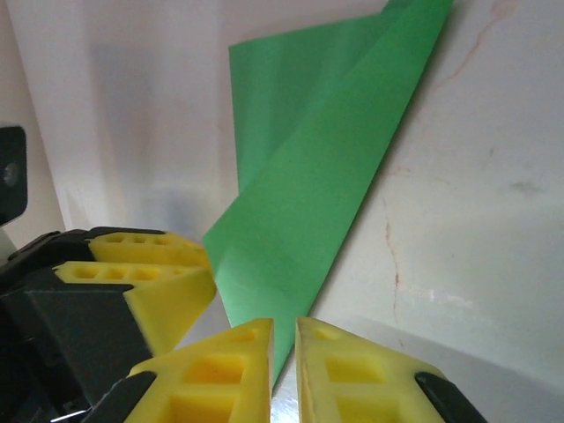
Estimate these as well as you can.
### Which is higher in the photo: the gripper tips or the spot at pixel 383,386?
the gripper tips

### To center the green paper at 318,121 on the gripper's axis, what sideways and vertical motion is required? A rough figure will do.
right by 1 centimeter; up by 5 centimeters

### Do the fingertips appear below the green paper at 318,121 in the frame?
yes

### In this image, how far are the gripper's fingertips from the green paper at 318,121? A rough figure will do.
6 centimeters

